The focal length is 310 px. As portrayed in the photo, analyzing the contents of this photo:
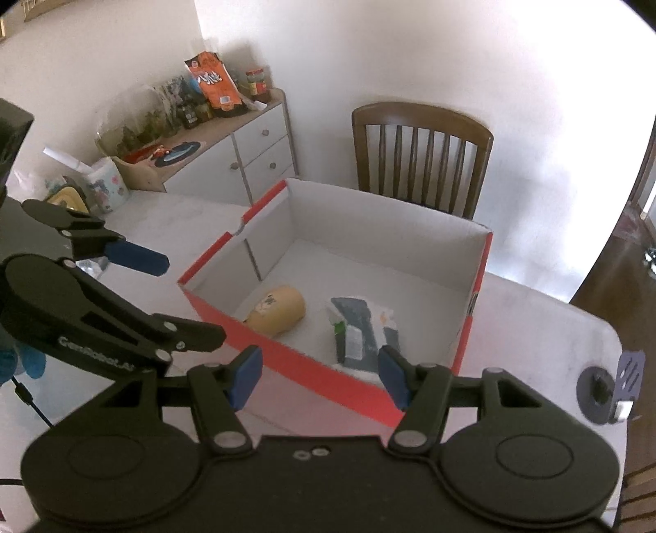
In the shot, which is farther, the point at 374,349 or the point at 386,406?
the point at 374,349

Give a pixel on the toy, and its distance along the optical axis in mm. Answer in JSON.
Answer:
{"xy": [279, 312], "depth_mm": 340}

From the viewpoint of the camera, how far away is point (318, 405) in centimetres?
30.7

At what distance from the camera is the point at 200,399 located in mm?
70

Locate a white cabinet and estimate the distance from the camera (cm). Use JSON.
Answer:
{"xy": [257, 164], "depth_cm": 98.7}

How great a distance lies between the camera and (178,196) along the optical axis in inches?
24.89

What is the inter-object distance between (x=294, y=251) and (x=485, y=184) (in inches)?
31.48

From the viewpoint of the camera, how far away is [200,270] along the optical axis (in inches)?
12.55

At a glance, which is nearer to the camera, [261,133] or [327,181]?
[261,133]

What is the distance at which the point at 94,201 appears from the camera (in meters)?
0.631

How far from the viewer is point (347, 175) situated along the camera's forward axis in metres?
1.151

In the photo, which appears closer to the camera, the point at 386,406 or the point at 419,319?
the point at 386,406

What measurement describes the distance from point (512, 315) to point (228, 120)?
97.3 cm

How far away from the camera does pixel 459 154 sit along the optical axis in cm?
83.8

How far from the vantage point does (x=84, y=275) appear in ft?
0.381

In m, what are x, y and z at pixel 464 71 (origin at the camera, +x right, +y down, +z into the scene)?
(0.416, -0.608, 0.659)

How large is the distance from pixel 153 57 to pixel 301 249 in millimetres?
974

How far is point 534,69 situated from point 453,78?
0.261 metres

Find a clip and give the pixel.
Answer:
(603, 394)

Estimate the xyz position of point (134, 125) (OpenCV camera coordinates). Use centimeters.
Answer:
(-58.6, -48.4, 73.1)
